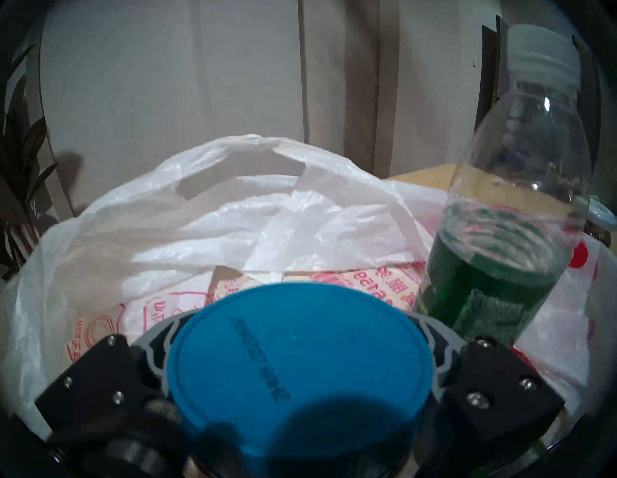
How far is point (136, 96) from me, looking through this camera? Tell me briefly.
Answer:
Close to 96.8 cm.
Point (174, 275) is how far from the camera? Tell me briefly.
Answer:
Around 19.5 cm.
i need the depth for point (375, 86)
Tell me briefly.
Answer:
Approximately 164.9 cm.
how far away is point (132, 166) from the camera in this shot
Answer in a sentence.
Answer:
I'd estimate 109.6 cm.
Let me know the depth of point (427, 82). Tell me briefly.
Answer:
163.8 cm from the camera.
